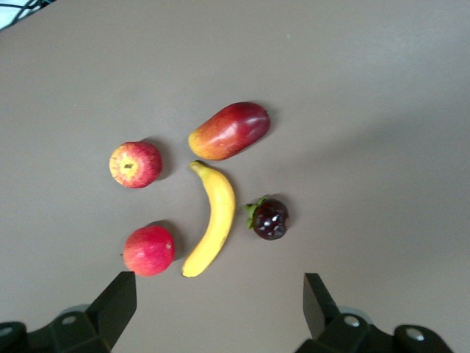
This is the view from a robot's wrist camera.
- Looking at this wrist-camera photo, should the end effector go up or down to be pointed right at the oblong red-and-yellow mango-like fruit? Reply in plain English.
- Direction: up.
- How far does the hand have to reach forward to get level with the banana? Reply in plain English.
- I'd say 0.275 m.
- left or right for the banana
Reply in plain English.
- It's left for the banana.
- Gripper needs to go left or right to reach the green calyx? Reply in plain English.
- Right, that's it.
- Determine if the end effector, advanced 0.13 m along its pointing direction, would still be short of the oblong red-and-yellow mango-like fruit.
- yes
